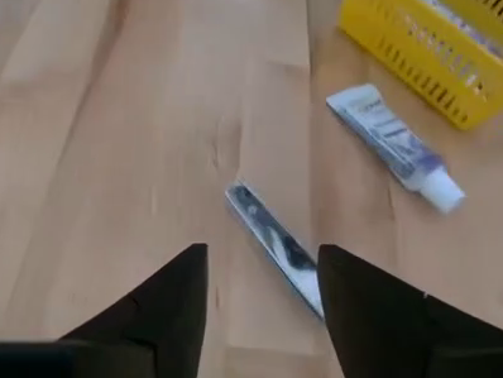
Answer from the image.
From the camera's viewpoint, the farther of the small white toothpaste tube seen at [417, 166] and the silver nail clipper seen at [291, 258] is the small white toothpaste tube.
